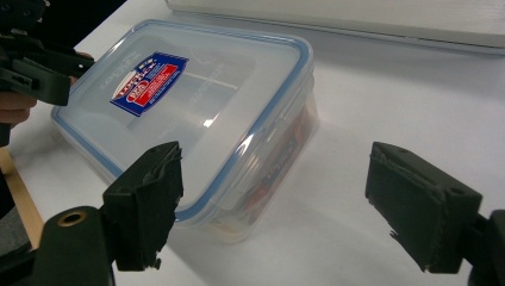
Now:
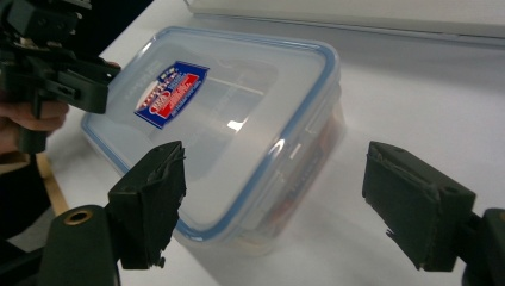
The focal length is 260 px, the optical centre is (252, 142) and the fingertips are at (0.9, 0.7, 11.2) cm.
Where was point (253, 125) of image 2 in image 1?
[227, 116]
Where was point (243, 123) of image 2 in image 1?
[219, 113]
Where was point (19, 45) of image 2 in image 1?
out of view
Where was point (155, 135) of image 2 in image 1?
[133, 123]
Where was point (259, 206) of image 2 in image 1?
[235, 187]
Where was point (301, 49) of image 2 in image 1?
[278, 43]
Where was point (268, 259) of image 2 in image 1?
[243, 246]
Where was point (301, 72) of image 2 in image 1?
[277, 63]
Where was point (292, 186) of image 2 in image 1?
[267, 172]
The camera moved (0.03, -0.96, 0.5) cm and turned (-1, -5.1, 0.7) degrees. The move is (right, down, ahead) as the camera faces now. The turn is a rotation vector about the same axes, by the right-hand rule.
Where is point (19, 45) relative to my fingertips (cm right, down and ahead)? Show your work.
In image 1: out of view, so can't triangulate
Depth ≈ 22.6 cm
Right of the camera ≈ -20.4 cm
Down from the camera ≈ -8.5 cm
From the fingertips = (right, down, depth) - fingertips = (-20.4, -8.5, 22.6) - (0.9, 0.7, 11.2) = (-21.3, -9.2, 11.4) cm
Between the fingers? no
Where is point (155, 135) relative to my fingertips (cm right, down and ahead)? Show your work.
In image 1: (133, 123)
Lens distortion: small
With the camera's turn undone = (133, 123) rotated by (1, 5.1, -0.7) degrees = (160, 120)
Disparity in y = 120 - 135 = -15 px
Pixels from centre = 120 - 142 = -22 px
Depth = (focal length · move down - pixels from centre · move ahead) / disparity = (260 · (-0.96) - (-22) · 0.5) / (-15) = (-249.6 - (-11)) / (-15) = -238.6 / (-15) = 15.9 cm
Right of the camera = (x - centre x) · depth / focal length = (155 - 252) · 15.9 / 260 = -5.9 cm
Down from the camera = (y - centre y) · depth / focal length = (135 - 142) · 15.9 / 260 = -0.4 cm
From the fingertips = (right, down, depth) - fingertips = (-5.9, -0.4, 15.9) - (0.9, 0.7, 11.2) = (-6.8, -1.1, 4.7) cm
Between the fingers? no
